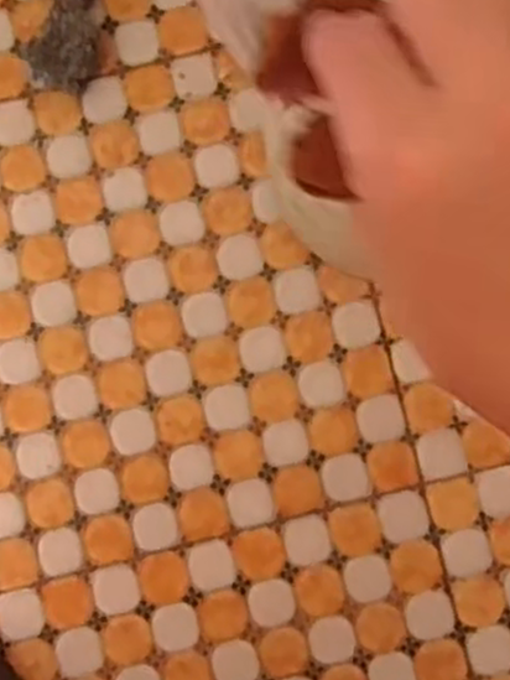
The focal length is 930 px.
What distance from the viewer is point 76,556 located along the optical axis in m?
0.584

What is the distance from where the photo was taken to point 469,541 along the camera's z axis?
55.7 cm

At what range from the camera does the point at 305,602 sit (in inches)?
22.32

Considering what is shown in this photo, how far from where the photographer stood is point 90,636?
1.906 feet

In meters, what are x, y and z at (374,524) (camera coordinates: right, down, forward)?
(0.073, 0.113, 0.566)

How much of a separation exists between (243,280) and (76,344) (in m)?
0.112

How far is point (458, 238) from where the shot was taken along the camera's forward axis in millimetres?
203

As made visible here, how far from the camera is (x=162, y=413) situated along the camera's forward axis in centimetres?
58.4

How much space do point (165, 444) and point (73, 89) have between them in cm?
22.6

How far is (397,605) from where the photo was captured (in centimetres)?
56.1

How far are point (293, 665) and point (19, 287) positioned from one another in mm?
288

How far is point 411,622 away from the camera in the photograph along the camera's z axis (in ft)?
1.842

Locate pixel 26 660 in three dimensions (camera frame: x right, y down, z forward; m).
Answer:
(-0.138, 0.195, 0.582)

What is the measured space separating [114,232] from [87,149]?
5.7cm

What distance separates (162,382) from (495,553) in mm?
229

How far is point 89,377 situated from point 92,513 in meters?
0.084

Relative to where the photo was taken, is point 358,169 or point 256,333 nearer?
point 358,169

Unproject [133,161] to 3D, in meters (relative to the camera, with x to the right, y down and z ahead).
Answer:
(-0.077, -0.113, 0.596)

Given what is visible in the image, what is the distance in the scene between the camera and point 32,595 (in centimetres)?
58.5

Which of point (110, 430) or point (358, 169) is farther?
point (110, 430)
